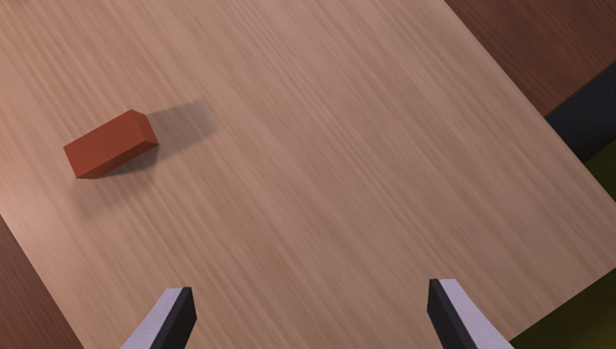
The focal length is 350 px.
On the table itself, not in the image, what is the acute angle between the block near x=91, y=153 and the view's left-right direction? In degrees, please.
27
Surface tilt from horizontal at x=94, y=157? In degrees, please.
0
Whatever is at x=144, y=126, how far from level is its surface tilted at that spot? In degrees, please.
90
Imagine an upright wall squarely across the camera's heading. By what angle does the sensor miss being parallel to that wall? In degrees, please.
83
